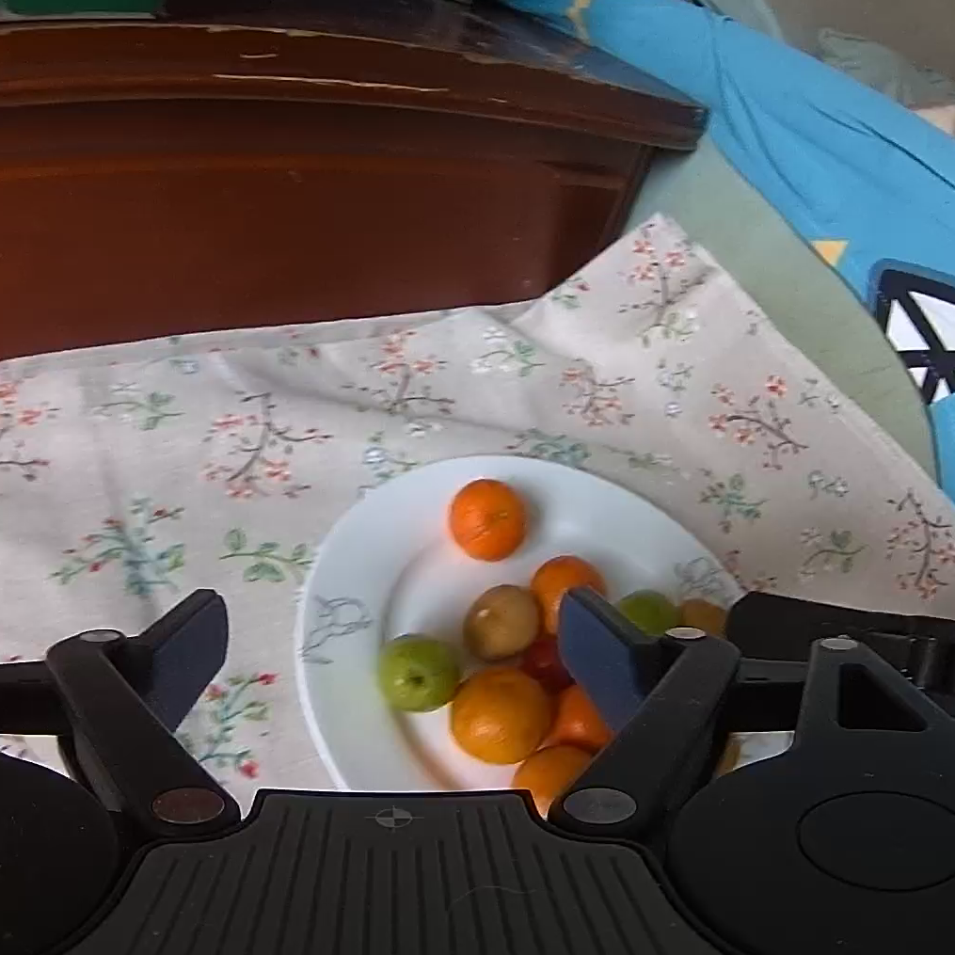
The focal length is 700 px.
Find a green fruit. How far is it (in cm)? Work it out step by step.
Pixel: (418, 667)
Edges: (377, 673), (459, 673)
Span in pixels = 459 - 377 = 82 px
Actual span ~ 2.6 cm
Depth = focal length * actual span / span in pixels = 700 * 2.6 / 82 = 22.2 cm
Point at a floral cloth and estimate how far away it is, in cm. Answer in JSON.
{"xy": [15, 505], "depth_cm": 24.8}
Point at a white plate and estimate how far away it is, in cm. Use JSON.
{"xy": [391, 573], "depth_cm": 26.5}
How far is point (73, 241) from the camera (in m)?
0.265
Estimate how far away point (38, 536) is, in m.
0.242
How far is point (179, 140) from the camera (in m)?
0.253
